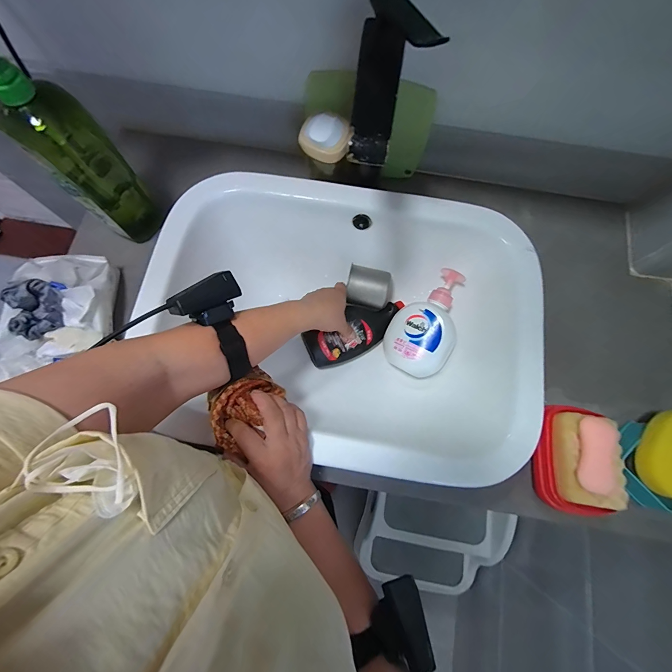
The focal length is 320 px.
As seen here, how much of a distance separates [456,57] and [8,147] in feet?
3.58

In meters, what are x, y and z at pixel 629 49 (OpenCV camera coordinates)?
(0.512, -0.499, 0.559)

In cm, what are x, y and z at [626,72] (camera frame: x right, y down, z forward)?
(52.3, -47.4, 57.6)

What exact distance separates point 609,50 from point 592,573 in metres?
0.96

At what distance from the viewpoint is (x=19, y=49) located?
47.6 cm

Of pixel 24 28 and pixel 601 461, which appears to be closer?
pixel 601 461

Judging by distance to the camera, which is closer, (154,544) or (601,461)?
(154,544)

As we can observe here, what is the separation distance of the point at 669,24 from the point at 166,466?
93.8 centimetres

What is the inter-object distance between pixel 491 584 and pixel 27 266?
1.27 metres

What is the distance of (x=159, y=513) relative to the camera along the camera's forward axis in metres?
0.19

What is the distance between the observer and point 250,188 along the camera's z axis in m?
0.49

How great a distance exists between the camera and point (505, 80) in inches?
25.37

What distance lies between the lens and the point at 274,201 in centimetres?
49.8

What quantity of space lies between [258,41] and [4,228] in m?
1.62

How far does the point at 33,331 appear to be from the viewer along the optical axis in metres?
0.44

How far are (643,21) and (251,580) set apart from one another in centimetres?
94.1

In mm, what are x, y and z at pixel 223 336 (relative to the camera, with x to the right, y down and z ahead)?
(-118, 0, 334)

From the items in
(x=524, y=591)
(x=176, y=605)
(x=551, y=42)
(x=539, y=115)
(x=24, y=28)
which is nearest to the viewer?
(x=176, y=605)

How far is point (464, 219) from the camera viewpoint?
49.7 centimetres

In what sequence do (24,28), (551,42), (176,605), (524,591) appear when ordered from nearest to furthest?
(176,605) < (24,28) < (551,42) < (524,591)

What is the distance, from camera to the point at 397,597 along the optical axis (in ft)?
1.02

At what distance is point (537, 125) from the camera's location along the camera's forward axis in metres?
0.67

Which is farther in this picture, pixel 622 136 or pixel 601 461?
pixel 622 136
